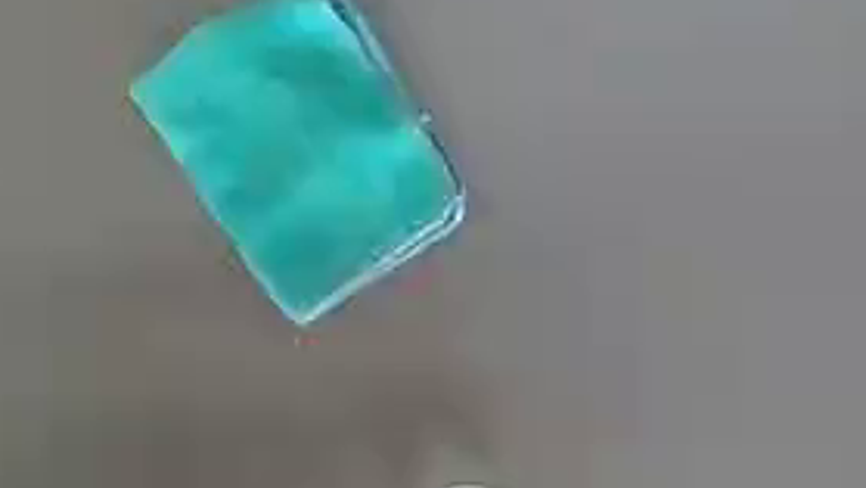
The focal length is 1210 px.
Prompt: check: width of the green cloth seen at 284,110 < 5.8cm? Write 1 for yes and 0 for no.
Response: 0

